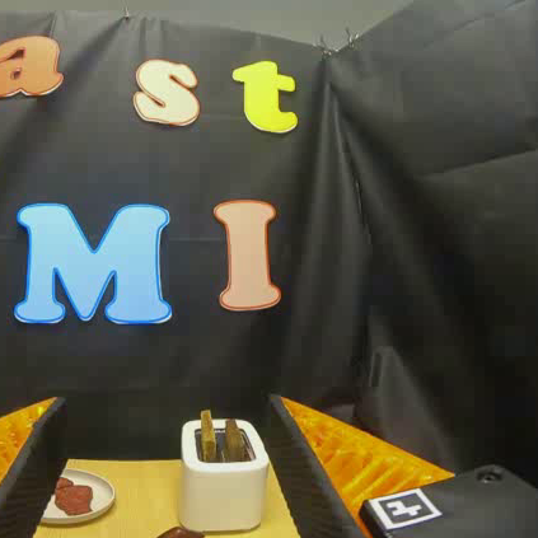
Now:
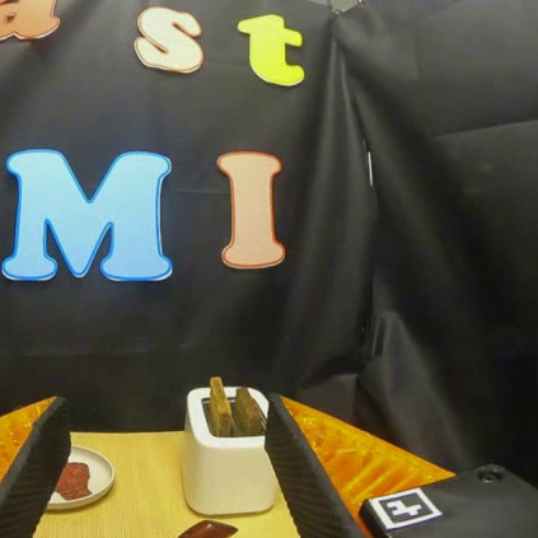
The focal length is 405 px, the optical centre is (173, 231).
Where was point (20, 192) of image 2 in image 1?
[31, 243]
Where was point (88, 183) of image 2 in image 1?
[92, 234]
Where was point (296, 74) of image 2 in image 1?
[289, 120]
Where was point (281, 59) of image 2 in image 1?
[274, 105]
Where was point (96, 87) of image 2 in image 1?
[98, 141]
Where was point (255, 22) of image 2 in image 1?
[248, 69]
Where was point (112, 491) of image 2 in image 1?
[112, 509]
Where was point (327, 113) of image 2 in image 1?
[320, 157]
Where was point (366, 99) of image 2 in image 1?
[358, 141]
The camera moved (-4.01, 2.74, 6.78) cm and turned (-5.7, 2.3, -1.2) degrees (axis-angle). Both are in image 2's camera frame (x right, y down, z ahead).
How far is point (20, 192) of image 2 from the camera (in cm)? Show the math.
Match in image 1: (31, 243)
Lens distortion: too large to triangulate
Estimated depth ≈ 84.8 cm
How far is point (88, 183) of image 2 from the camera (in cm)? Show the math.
Match in image 1: (92, 234)
Lens distortion: too large to triangulate
Estimated depth ≈ 89.6 cm
